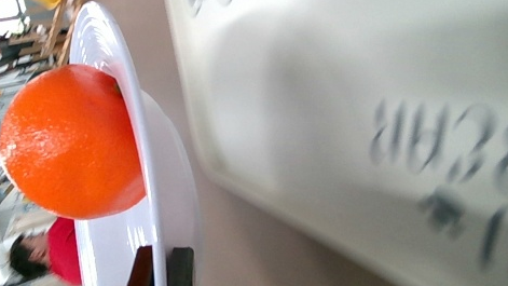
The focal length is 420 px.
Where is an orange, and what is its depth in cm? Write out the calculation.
Location: (67, 151)
Edge pixels: (47, 71), (84, 219)
Size in the image = √((84 − 47)² + (219 − 71)²) = 153 px
True size ≈ 6.7 cm
Distance = focal length × true size / size in the image = 420 × 6.7 / 153 = 18.4 cm
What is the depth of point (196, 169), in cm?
49.3
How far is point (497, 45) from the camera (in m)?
0.142
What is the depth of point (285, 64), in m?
0.263
